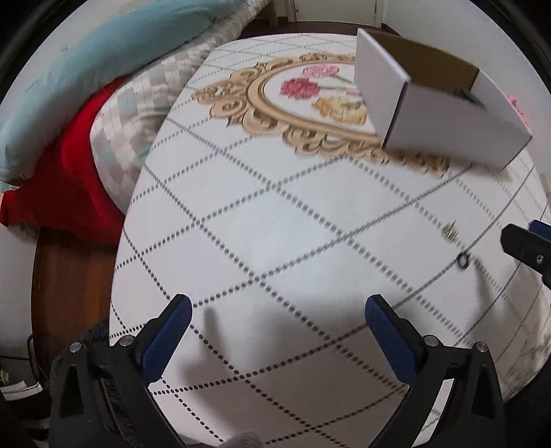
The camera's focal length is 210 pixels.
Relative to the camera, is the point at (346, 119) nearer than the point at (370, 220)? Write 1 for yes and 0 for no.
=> 0
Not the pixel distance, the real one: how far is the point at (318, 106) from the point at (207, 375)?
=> 248 mm
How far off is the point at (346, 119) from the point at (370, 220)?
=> 103 mm
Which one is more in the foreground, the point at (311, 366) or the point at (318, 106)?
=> the point at (311, 366)
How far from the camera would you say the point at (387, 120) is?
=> 129 mm
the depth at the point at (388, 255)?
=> 128 mm
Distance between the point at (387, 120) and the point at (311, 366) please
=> 182 mm
